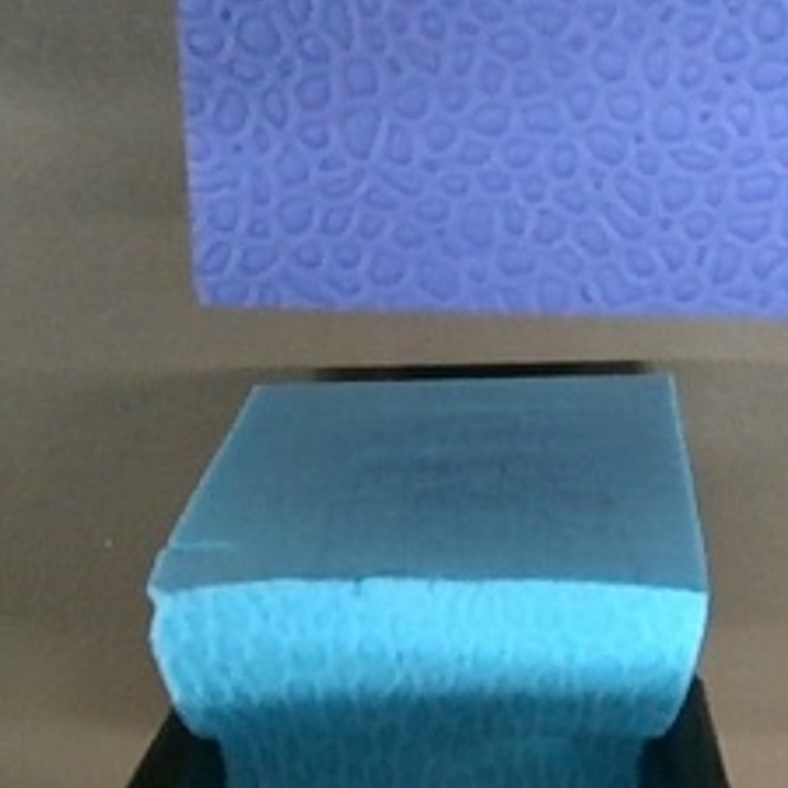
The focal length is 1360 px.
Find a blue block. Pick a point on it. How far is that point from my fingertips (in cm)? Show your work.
Where the fingertips would meet: pixel (444, 758), depth ≈ 16.4 cm
Blue block: pixel (429, 590), depth ≈ 13.3 cm
Forward = object depth − fingertip depth = 13.3 − 16.4 = -3.1 cm
Right of the fingertips ≈ 0.0 cm
Down from the fingertips ≈ -2.8 cm
Straight-line distance = √(forward² + right² + down²) = √((-3.1)² + 0.0² + (-2.8)²) = 4.2 cm
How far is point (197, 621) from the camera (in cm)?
13.5
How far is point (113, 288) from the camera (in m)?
0.196
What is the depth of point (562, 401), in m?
0.185
